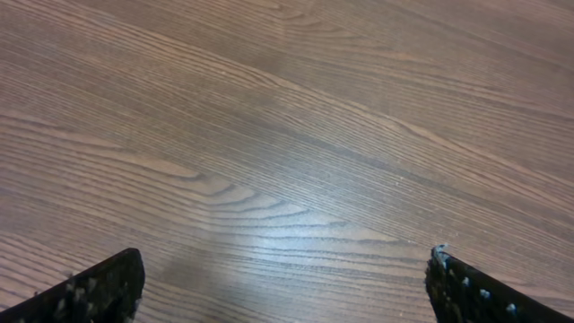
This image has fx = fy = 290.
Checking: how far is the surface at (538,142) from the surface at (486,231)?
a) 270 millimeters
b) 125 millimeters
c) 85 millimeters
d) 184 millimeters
d

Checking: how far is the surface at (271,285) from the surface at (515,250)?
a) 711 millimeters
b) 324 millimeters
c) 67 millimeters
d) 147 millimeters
b

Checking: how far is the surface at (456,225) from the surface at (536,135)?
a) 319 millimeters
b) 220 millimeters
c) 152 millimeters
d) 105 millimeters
b

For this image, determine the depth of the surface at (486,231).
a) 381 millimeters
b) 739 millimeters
a

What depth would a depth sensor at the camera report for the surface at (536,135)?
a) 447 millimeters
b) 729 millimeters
a

